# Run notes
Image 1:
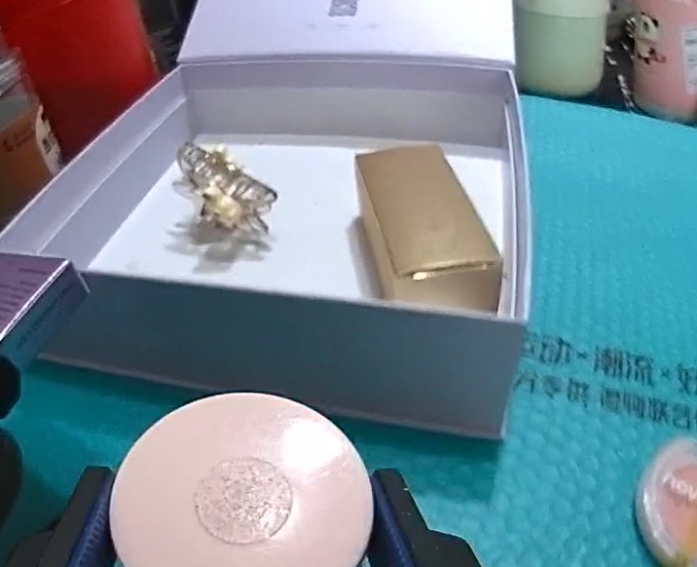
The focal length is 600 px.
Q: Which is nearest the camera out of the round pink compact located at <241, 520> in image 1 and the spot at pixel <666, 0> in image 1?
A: the round pink compact located at <241, 520> in image 1
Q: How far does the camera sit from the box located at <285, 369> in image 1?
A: 21.6 cm
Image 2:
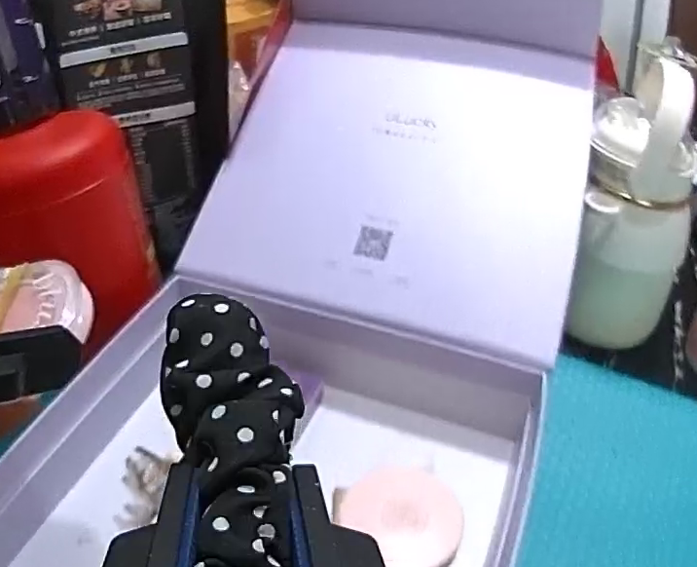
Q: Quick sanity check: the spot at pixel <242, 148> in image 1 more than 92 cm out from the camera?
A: no
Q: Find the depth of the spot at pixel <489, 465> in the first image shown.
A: 20.5 cm
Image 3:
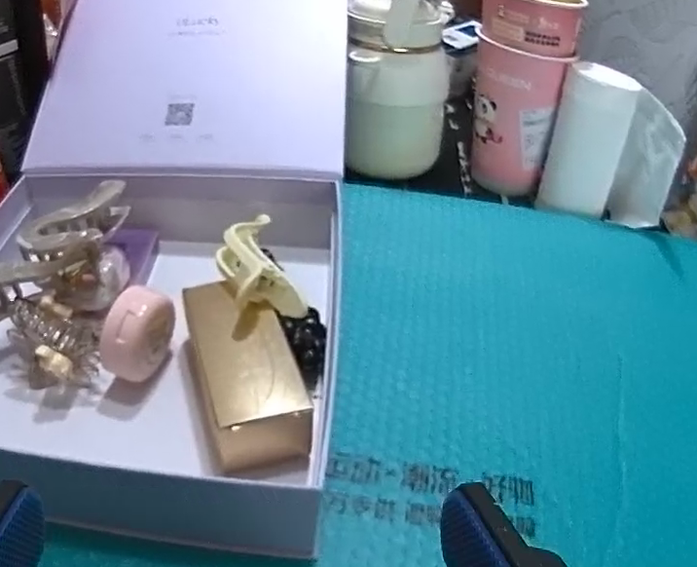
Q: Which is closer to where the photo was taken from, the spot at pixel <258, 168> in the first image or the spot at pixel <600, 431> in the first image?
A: the spot at pixel <600, 431> in the first image
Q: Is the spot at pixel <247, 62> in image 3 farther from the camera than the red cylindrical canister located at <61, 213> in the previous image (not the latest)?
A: yes
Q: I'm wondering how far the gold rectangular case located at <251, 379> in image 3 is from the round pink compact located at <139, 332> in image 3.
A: 6.2 cm
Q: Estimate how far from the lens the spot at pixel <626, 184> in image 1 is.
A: 33.6 cm
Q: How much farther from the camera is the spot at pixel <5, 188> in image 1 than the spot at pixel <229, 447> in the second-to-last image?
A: 19.4 cm
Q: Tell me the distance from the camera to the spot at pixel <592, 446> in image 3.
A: 30.0 cm
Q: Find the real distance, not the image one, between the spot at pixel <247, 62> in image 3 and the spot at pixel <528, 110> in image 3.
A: 21.7 cm
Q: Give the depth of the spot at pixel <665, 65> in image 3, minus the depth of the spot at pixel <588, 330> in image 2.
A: 22.8 cm
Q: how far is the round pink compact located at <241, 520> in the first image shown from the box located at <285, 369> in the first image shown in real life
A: 11.9 cm
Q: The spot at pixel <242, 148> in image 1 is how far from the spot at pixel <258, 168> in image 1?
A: 3.0 cm
